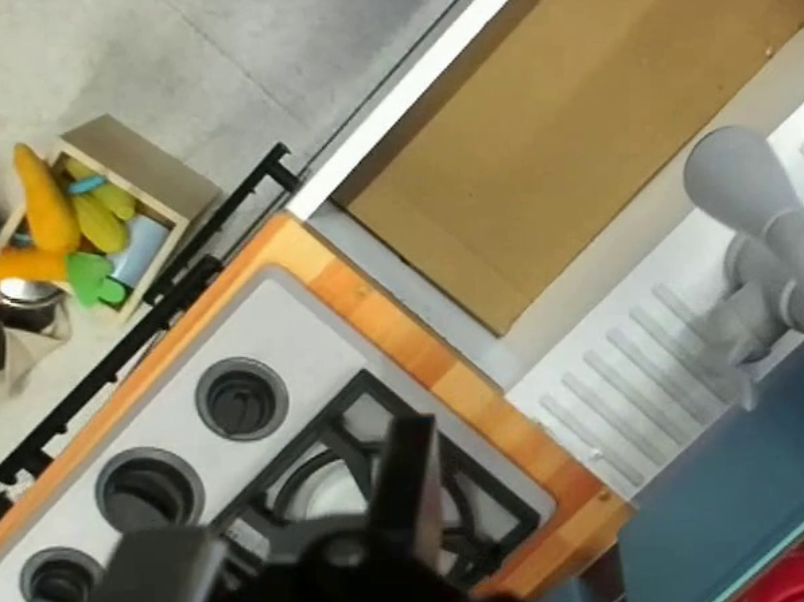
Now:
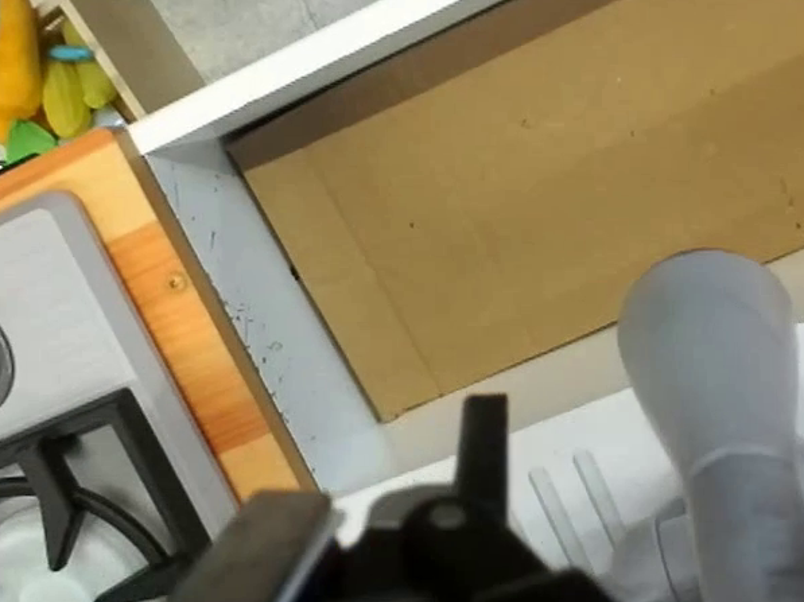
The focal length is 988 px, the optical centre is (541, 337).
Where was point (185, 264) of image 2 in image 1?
[363, 277]
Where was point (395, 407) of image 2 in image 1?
[505, 322]
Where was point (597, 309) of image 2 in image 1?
[614, 196]
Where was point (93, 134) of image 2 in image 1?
[275, 220]
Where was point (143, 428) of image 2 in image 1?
[384, 388]
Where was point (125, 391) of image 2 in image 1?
[364, 370]
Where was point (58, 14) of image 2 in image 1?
[63, 157]
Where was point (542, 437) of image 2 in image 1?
[628, 286]
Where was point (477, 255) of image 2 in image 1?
[518, 197]
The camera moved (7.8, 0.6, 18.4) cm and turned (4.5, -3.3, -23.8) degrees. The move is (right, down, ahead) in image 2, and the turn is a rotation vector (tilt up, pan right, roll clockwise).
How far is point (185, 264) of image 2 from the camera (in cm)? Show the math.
Match in image 1: (363, 277)
Lens distortion: small
Corrected for the turn = (363, 277) rotated by (-4.5, 3.3, 23.8) degrees = (443, 298)
Parallax in x = 443 - 185 = 258 px
Pixels from centre = 443 - 541 = -98 px
Depth = (focal length * move right - pixels from centre * move ahead) / parallax = (988 * 7.8 - (-98) * 18.4) / 258 = (7706.4 - (-1803.2)) / 258 = 9509.6 / 258 = 36.9 cm
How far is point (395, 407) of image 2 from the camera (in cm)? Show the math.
Match in image 1: (505, 322)
Lens distortion: small
Corrected for the turn = (505, 322) rotated by (-4.5, 3.3, 23.8) degrees = (554, 396)
Parallax in x = 554 - 395 = 159 px
Pixels from centre = 554 - 541 = 13 px
Depth = (focal length * move right - pixels from centre * move ahead) / parallax = (988 * 7.8 - 13 * 18.4) / 159 = (7706.4 - 239.2) / 159 = 7467.2 / 159 = 47.0 cm
